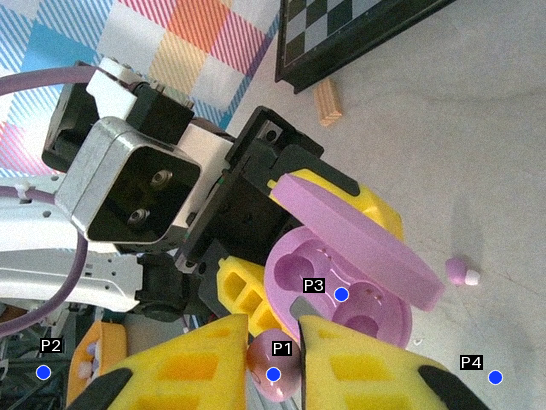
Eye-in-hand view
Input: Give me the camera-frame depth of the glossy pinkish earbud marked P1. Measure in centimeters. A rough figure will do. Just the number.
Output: 8
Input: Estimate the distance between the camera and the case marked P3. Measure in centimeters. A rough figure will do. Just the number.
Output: 12
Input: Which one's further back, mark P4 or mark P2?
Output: mark P2
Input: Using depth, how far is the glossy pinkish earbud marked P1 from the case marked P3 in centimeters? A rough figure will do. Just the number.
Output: 4
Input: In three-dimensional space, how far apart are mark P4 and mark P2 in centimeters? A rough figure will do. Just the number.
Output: 416
